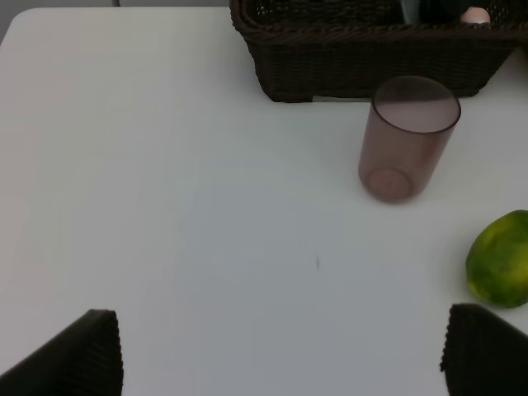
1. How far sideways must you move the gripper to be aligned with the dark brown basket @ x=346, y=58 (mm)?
71 millimetres right
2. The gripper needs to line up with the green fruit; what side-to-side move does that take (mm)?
157 millimetres right
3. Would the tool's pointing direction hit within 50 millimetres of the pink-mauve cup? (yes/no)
No
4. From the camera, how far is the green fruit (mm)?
~345 millimetres
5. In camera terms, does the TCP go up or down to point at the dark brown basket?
Up
